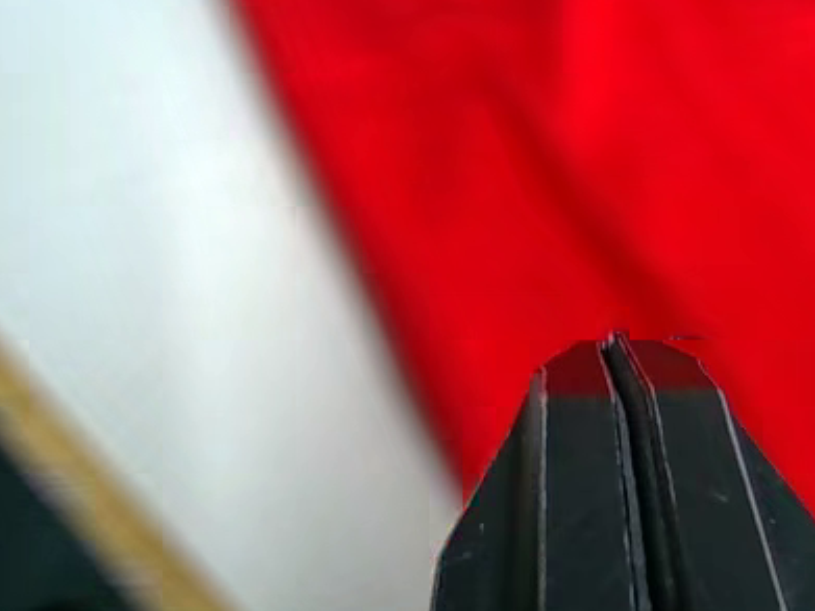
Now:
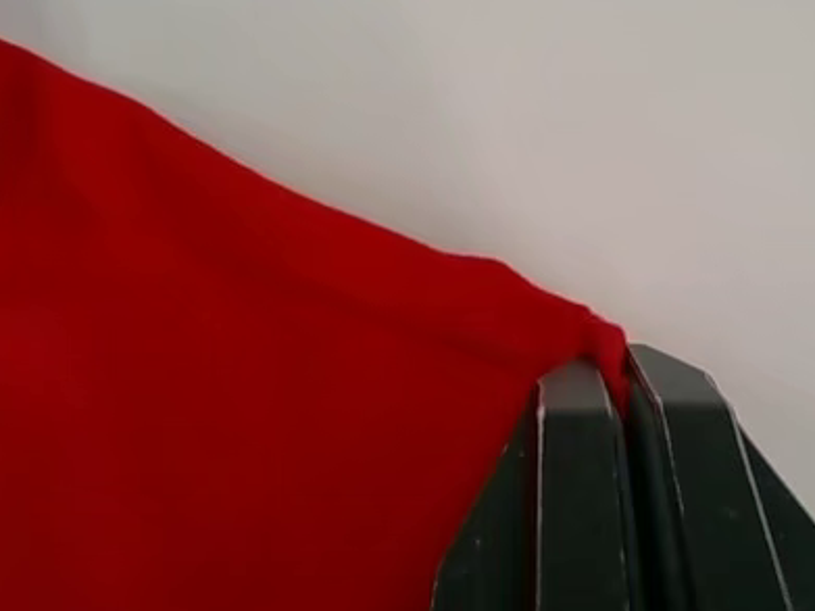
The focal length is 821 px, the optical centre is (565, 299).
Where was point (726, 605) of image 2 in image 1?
on the gripper
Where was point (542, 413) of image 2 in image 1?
on the gripper
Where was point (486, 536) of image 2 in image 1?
on the gripper
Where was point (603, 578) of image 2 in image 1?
on the gripper
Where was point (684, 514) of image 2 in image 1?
on the gripper
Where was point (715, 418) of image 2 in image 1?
on the gripper
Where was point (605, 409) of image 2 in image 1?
on the gripper
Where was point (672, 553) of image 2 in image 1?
on the gripper
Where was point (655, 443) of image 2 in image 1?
on the gripper
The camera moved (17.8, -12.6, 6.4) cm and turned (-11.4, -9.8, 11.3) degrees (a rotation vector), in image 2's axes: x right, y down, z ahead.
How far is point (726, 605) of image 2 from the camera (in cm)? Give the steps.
Match in image 1: it moves with the camera, so can't triangulate
Estimated depth ≈ 5.7 cm
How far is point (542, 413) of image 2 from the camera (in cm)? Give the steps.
Match in image 1: it moves with the camera, so can't triangulate
Estimated depth ≈ 7.4 cm
